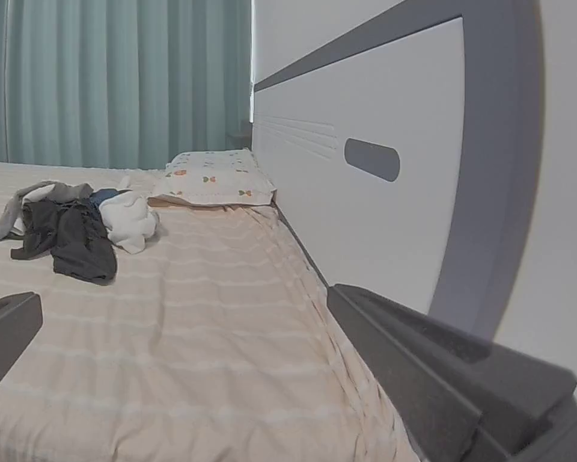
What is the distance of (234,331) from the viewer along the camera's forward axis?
490 mm

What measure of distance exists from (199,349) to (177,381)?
0.224 feet

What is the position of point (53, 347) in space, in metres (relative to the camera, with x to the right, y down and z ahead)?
(-0.306, 0.187, 0.358)

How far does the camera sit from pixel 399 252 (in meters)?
0.377

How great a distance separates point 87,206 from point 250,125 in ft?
3.880

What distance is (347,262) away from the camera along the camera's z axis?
1.704ft

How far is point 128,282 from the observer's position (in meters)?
0.558

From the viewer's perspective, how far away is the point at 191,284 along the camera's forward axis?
59.3 centimetres

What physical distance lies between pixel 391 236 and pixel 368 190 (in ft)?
0.259

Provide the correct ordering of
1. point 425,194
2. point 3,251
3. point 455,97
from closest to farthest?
1. point 455,97
2. point 425,194
3. point 3,251

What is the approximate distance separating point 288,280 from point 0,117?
2210 mm

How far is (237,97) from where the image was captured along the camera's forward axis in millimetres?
1822

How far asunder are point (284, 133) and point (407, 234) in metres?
0.613

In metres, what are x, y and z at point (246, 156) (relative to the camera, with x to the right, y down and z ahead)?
(-0.189, -0.348, 1.455)

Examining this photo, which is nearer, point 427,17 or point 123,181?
point 427,17

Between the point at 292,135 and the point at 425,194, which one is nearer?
the point at 425,194

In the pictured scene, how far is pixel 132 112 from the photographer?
1.664m

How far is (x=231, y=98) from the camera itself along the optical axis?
181.3cm

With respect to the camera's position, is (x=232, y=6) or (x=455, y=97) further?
(x=232, y=6)

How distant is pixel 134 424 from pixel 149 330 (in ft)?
0.540

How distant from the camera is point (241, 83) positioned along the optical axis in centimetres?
179.5

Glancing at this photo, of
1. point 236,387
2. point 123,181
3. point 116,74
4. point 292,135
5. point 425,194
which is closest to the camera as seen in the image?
point 425,194

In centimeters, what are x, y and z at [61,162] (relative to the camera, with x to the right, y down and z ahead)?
(-148.1, -39.3, 166.1)
